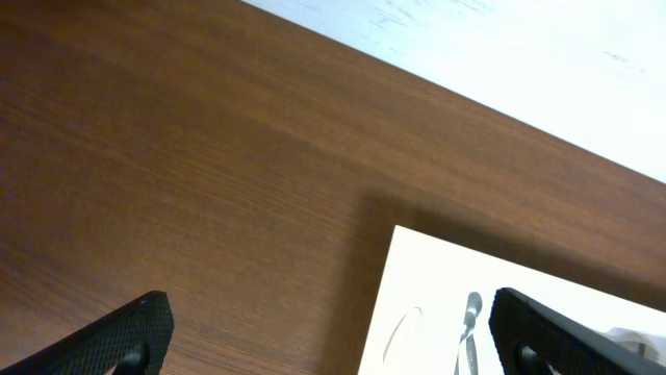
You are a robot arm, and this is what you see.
depth to pixel (x=178, y=174) = 38.7 centimeters
pixel (x=420, y=250) depth estimate = 36.3 centimeters
farthest of pixel (x=367, y=36) and pixel (x=501, y=263) = pixel (x=367, y=36)
pixel (x=571, y=306) range from camera = 41.4 centimeters
measured distance pixel (x=81, y=99) to pixel (x=420, y=250) = 42.3 centimeters
pixel (x=81, y=99) distance to camera = 38.8 centimeters
lens-to-pixel (x=560, y=161) distance = 47.5 centimeters
